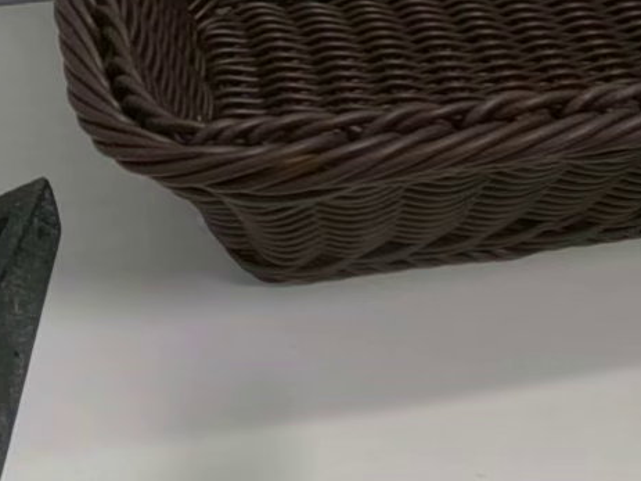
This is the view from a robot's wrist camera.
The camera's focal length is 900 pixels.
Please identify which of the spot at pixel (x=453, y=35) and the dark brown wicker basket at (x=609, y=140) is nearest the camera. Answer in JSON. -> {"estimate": "dark brown wicker basket at (x=609, y=140)"}
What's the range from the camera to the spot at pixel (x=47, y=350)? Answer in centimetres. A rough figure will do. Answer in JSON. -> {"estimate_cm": 28}
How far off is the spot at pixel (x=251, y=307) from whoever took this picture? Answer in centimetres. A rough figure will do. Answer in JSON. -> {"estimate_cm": 29}
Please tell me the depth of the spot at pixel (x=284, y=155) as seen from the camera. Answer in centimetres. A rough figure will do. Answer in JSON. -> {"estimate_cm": 19}
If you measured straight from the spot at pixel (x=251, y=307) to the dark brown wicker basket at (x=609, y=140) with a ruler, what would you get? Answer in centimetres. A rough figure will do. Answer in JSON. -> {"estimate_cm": 13}
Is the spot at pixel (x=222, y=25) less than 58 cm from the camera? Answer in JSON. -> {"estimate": true}
